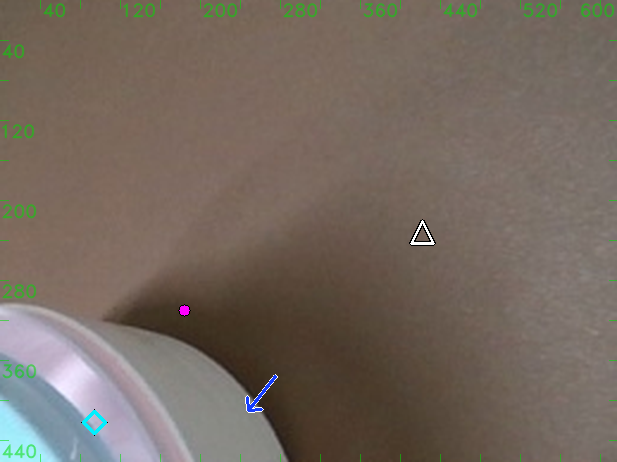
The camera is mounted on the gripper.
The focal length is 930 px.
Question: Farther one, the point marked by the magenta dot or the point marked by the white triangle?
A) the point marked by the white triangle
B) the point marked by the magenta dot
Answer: B

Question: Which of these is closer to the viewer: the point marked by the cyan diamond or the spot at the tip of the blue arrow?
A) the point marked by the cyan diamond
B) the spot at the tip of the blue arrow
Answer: A

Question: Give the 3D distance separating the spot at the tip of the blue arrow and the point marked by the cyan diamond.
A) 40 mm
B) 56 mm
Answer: B

